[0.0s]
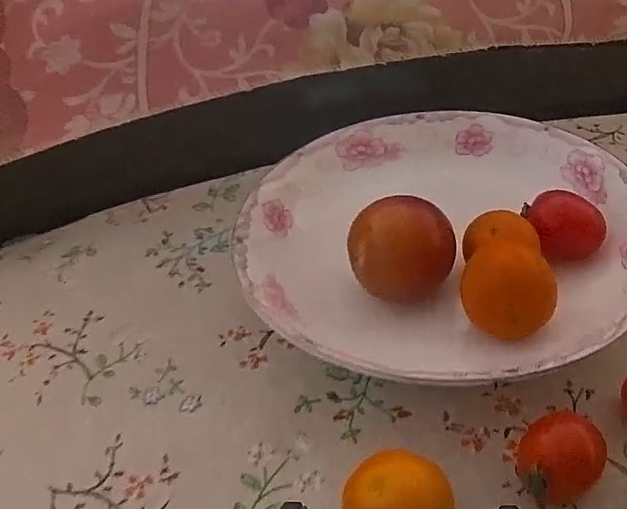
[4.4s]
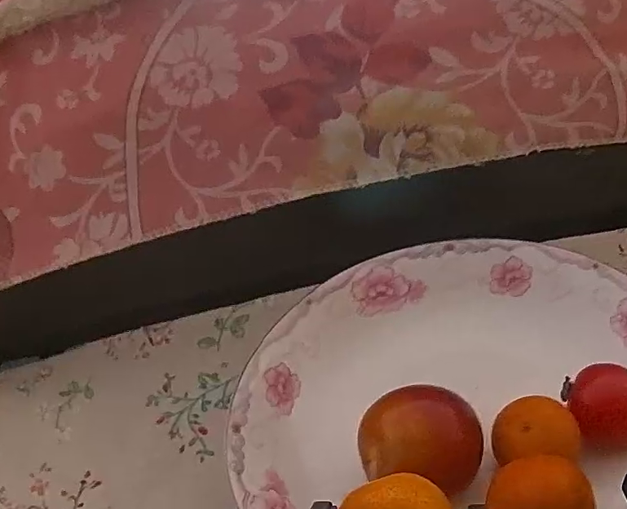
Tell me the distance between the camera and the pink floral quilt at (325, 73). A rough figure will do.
28 centimeters

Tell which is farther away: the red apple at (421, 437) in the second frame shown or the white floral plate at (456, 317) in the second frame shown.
the white floral plate

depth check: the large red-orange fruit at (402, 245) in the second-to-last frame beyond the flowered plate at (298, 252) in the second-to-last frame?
no

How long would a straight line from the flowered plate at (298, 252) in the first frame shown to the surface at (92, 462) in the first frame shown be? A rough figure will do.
12 centimeters

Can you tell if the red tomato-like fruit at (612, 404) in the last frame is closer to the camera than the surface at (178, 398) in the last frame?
yes

